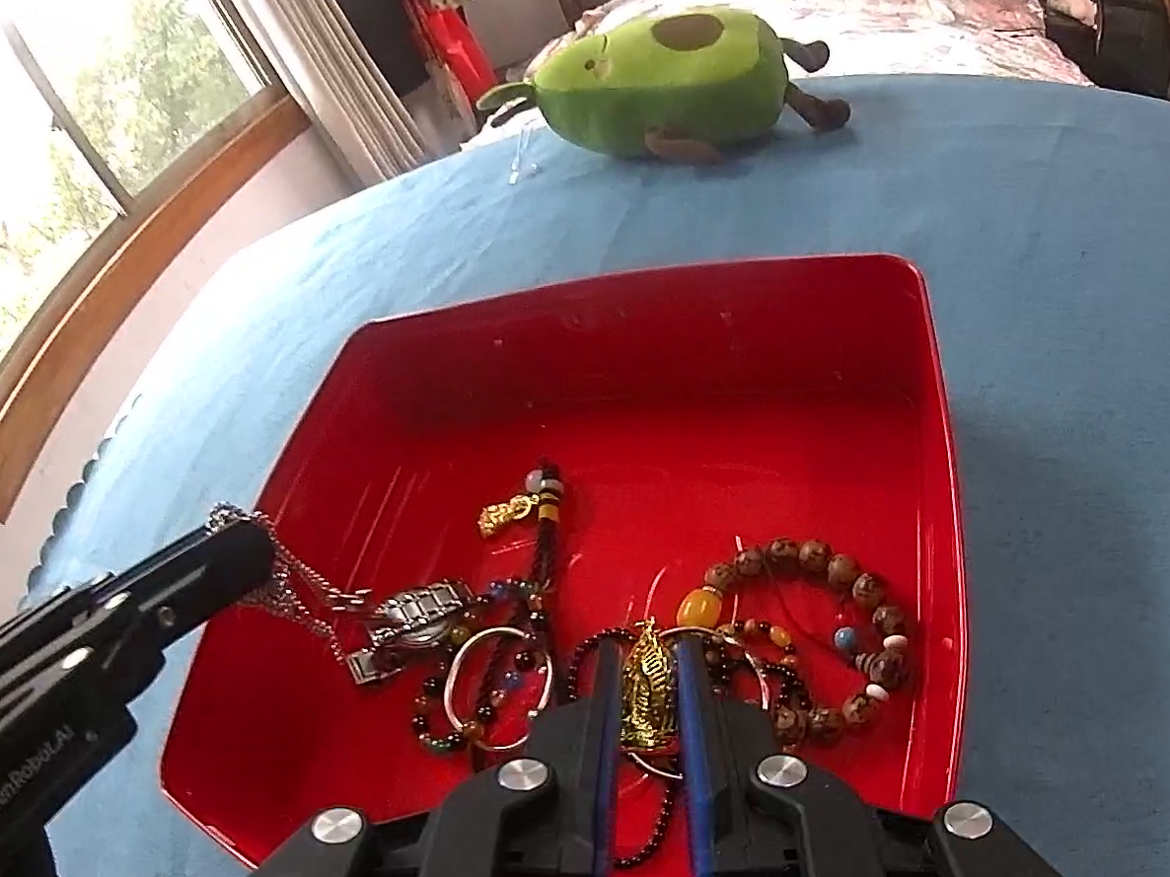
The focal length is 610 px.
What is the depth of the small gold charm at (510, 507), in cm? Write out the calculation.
Actual span ≈ 2.9 cm
Edges: (478, 527), (534, 494)
Apparent span = √((534 − 478)² + (527 − 494)²) = 65 px
Distance = focal length × actual span / apparent span = 610 × 2.9 / 65 = 27.2 cm
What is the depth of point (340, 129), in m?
1.461
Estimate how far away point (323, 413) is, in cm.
24.7
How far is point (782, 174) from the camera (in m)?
0.337
